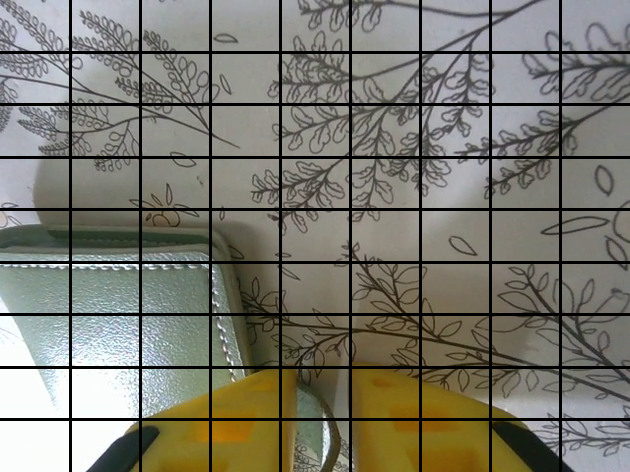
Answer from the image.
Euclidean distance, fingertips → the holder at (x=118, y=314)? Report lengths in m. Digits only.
0.053
